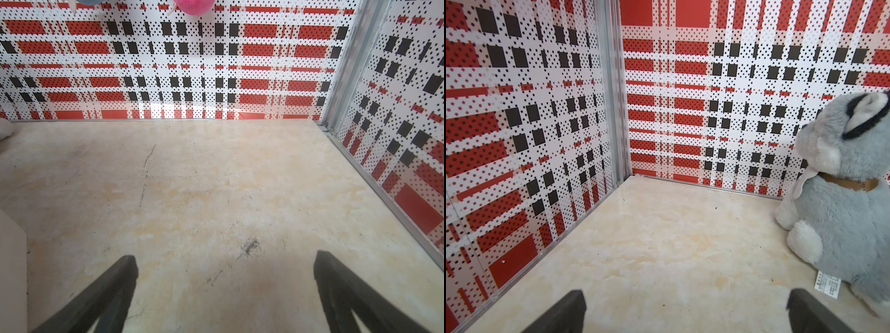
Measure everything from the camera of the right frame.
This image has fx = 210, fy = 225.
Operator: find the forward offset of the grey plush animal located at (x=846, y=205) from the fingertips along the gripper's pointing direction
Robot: roughly 166 mm
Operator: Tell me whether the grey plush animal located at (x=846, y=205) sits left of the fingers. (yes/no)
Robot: no
